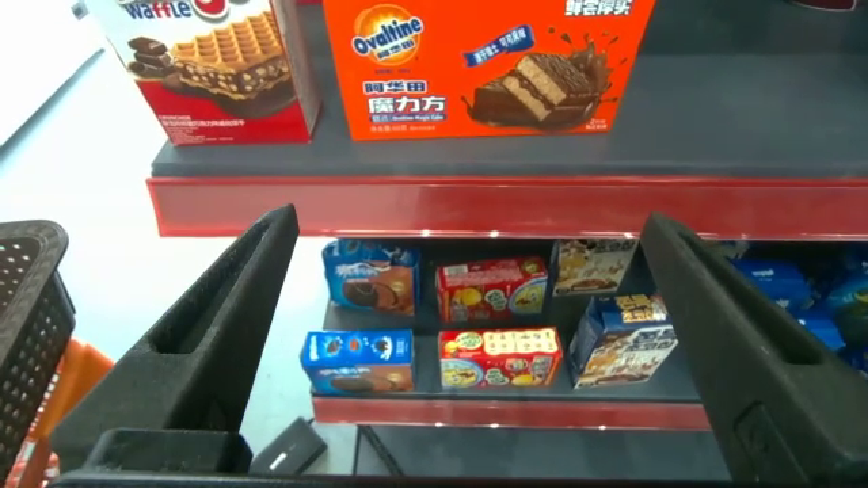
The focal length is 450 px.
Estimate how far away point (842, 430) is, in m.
0.067
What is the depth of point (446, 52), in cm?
24.5
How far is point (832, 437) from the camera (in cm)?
6.6
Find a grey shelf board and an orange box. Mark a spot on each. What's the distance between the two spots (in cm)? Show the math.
Grey shelf board: pixel (746, 102), depth ≈ 30.3 cm
Orange box: pixel (459, 68), depth ≈ 25.2 cm
Gap across the image ≈ 20.2 cm
Depth gap = 30.3 - 25.2 = 5.1 cm
Distance = sqrt(gap across the image^2 + depth gap^2) = sqrt(20.2^2 + 5.1^2) = 20.8 cm
